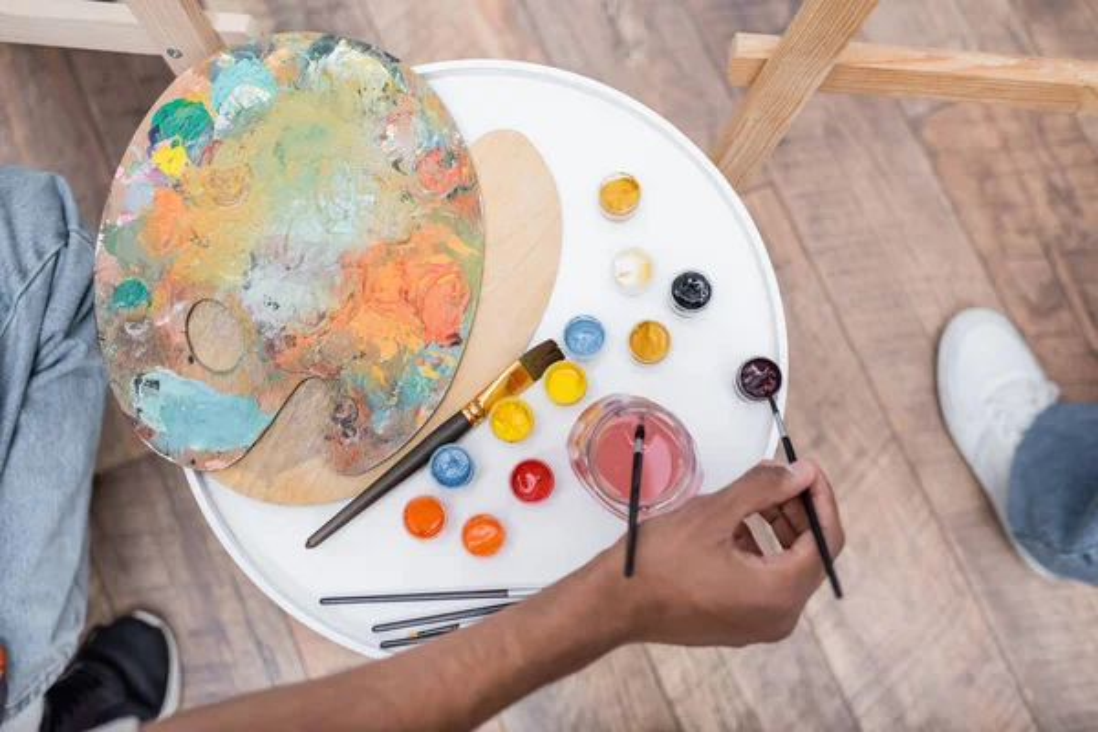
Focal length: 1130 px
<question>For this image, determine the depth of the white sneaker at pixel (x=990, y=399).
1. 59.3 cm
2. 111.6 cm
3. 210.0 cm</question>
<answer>2. 111.6 cm</answer>
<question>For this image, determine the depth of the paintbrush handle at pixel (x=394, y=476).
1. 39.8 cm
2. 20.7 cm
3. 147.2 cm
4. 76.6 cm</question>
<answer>4. 76.6 cm</answer>
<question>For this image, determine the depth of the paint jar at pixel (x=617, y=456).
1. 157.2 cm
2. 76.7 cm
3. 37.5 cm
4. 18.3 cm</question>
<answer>2. 76.7 cm</answer>
